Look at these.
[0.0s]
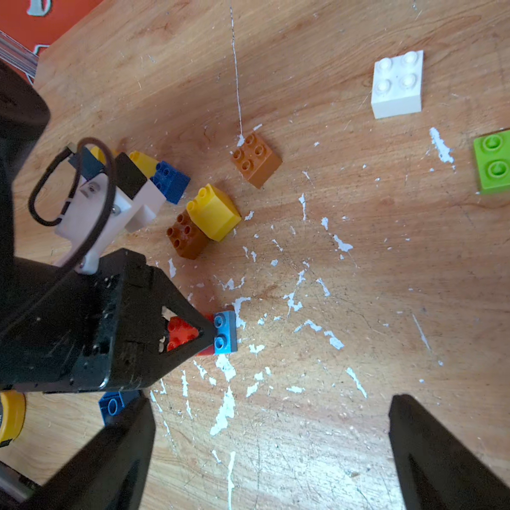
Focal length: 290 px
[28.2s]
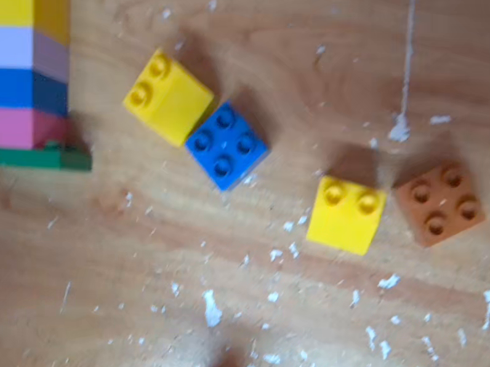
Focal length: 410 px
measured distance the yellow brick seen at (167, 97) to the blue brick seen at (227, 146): 3.7 cm
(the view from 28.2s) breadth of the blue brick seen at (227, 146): 3.2 cm
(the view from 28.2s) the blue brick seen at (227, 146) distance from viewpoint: 21.4 cm
